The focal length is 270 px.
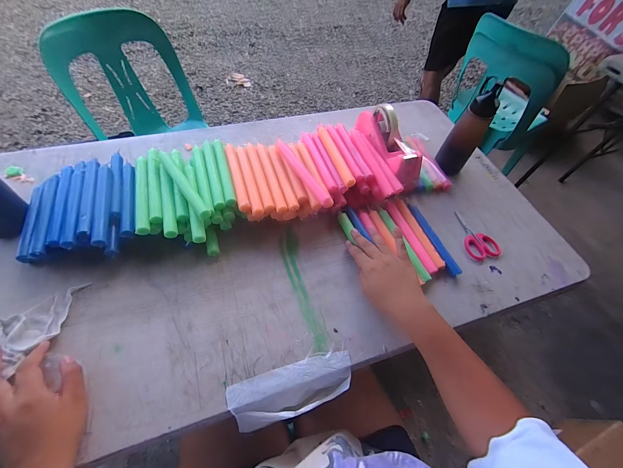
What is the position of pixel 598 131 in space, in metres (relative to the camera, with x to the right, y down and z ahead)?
(1.395, -0.501, 1.317)

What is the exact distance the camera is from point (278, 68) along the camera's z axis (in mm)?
1991

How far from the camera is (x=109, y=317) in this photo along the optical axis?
0.395 metres

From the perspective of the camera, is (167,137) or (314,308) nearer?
(314,308)

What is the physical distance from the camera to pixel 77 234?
397 mm

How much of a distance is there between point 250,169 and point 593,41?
2240 mm

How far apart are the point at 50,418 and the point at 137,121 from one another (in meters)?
1.065

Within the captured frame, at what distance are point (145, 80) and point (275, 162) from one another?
1878 mm

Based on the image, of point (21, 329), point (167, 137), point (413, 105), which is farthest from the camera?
point (413, 105)

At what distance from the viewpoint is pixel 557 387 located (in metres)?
1.089

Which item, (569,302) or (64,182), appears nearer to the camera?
(64,182)

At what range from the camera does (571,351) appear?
45.74 inches

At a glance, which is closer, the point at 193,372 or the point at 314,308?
the point at 193,372

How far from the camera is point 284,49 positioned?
7.043ft

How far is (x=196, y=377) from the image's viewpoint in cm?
36.4

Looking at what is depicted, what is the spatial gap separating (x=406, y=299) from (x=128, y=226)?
17.15 inches

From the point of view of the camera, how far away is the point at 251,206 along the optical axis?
446 mm

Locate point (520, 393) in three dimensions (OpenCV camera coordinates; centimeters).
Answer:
(82.0, 62.5, 105.9)

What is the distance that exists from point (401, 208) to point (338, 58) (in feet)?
6.854

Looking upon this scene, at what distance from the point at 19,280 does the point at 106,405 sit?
0.254 m

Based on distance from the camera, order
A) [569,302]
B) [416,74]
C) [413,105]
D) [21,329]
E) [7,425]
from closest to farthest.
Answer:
[7,425]
[21,329]
[413,105]
[569,302]
[416,74]

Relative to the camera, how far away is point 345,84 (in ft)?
6.418

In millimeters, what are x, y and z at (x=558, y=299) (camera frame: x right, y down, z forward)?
(1126, 300, 1233)
